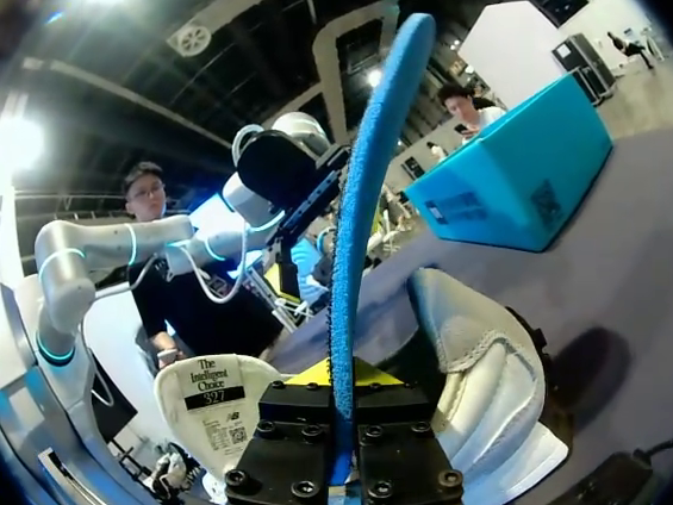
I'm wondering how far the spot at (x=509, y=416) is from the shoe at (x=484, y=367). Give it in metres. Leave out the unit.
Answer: 0.026
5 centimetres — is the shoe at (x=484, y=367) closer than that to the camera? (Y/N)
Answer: N.
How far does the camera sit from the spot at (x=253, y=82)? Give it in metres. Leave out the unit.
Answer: 4.366
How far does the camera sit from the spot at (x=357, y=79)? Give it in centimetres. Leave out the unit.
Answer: 575.9
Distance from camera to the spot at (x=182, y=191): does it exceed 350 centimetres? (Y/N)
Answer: Y.
